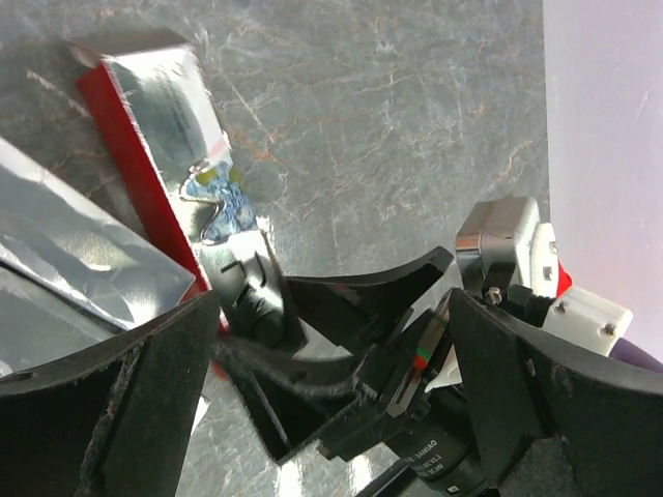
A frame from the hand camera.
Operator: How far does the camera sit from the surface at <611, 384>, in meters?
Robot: The camera is 0.064 meters from the surface at <611, 384>.
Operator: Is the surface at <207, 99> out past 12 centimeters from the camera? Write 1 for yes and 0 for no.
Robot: 1
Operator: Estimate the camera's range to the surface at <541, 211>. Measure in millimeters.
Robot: Around 700 millimeters.
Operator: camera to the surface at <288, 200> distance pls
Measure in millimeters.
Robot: Estimated at 299 millimeters.
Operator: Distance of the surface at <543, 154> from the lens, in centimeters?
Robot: Around 70.4 centimeters.
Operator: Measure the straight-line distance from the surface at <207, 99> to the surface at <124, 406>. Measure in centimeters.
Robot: I get 16.8 centimeters.
